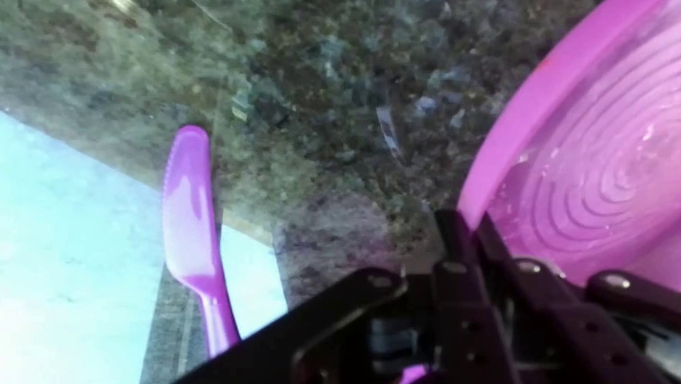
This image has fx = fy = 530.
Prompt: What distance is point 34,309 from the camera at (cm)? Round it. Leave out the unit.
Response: 24

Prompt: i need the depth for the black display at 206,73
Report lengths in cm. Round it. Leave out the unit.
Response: Not visible

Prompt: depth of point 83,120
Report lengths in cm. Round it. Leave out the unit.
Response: 19

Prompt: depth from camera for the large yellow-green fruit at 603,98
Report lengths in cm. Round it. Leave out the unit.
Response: Not visible

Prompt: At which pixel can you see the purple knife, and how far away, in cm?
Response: 191,210, 22cm

